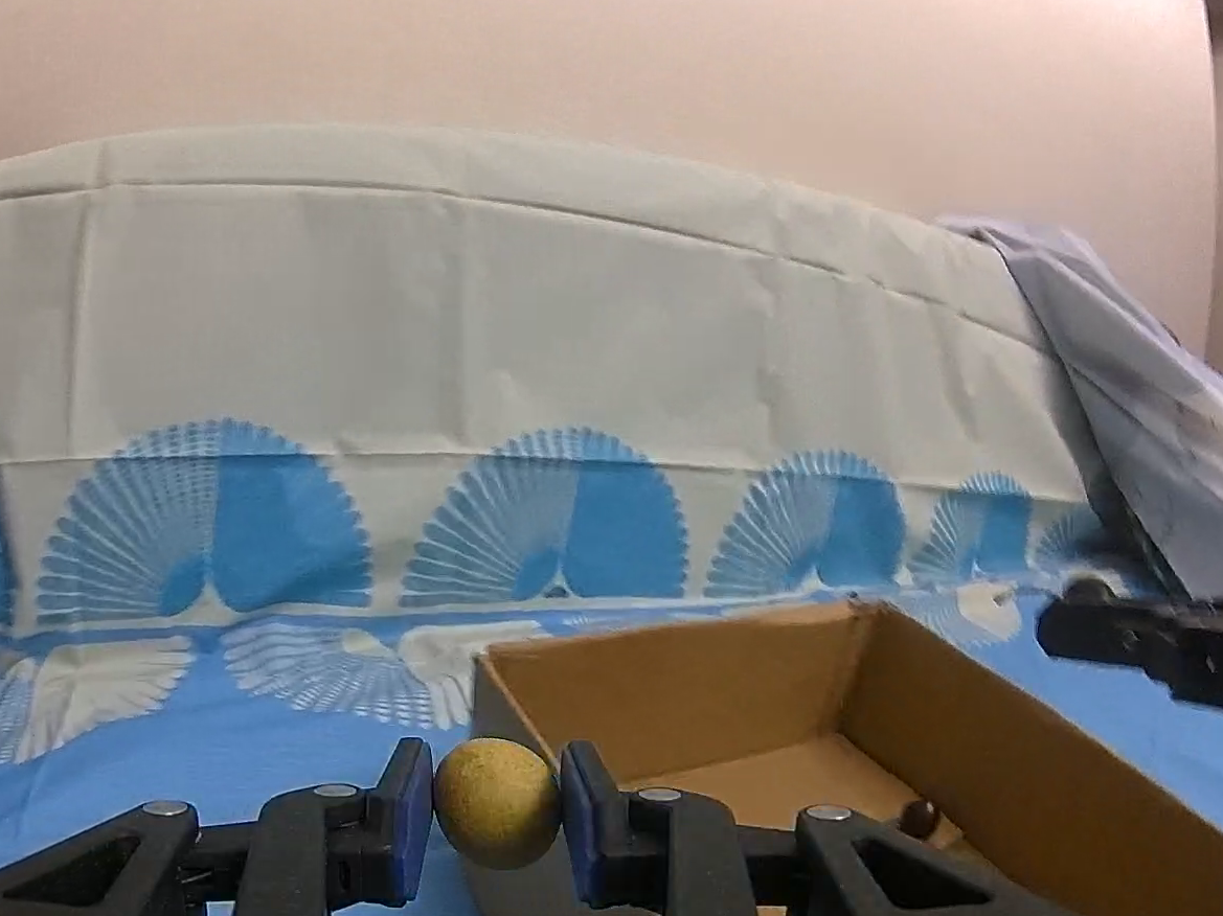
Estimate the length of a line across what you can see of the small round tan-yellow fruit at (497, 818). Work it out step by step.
Actual size ≈ 2.4 cm
Endpoints: (497, 738), (497, 869)
Size in the image = 869 - 738 = 131 px
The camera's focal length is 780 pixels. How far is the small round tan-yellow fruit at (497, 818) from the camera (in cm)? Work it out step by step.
Distance = focal length · actual size / size in the image = 780 · 2.4 / 131 = 14.3 cm
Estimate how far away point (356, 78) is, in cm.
66.2
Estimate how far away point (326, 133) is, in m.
0.565
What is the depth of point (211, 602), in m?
0.597
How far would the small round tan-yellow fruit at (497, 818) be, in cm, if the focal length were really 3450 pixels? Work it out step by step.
Distance = focal length · actual size / size in the image = 3450 · 2.4 / 131 = 63.2 cm
